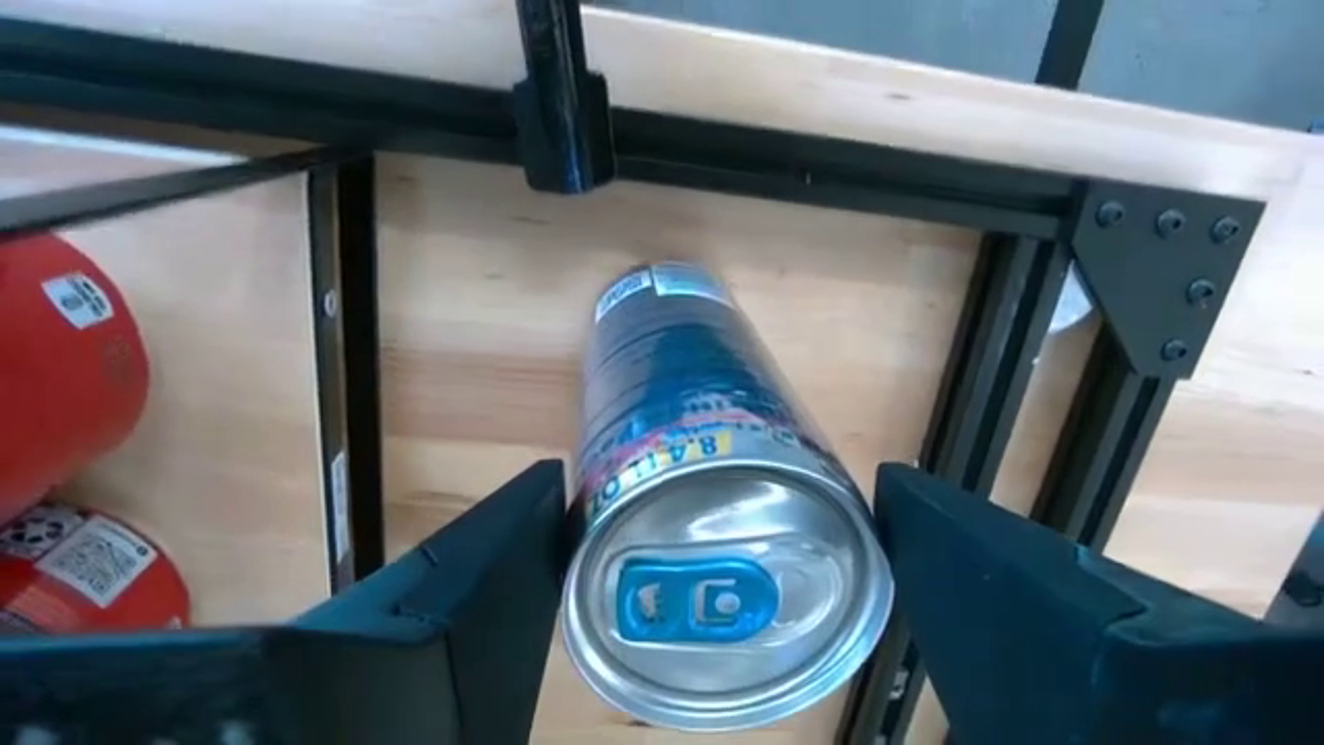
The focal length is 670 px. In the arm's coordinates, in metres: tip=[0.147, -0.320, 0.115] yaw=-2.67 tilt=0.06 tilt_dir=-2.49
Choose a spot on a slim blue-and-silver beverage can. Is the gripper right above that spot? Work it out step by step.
Slim blue-and-silver beverage can: pixel (712, 549)
Going straight down, the gripper lands at: (739, 489)
Offset right in the picture ≈ -0.006 m
Offset up in the picture ≈ -0.003 m
Picture right, in the arm's axes = (cos(yaw), sin(yaw)) = (cos(-2.67), sin(-2.67)) = (-0.891, -0.454)
Picture up, in the arm's axes = (-sin(yaw), cos(yaw)) = (0.454, -0.891)
Move = offset right * picture right + offset up * picture up = -0.006 * (-0.891, -0.454) + (-0.003) * (0.454, -0.891) = (0.004, 0.005) m
New position = tip + move = (0.147, -0.320) + (0.004, 0.005) = (0.151, -0.315) m
Length of the move = sqrt(0.004^2 + 0.005^2) = 0.006 m
Lined up (within 0.02 m)? 0.006 < 0.02, so yes
